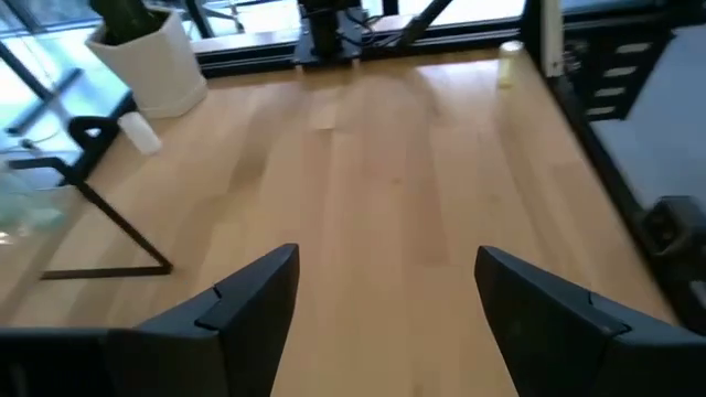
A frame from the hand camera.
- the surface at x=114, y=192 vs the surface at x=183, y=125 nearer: The surface at x=114, y=192.
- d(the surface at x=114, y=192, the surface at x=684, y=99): 2233 millimeters.
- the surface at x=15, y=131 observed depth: 2276 millimeters.
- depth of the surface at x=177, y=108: 627 millimeters.
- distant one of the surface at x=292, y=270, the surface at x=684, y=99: The surface at x=684, y=99.
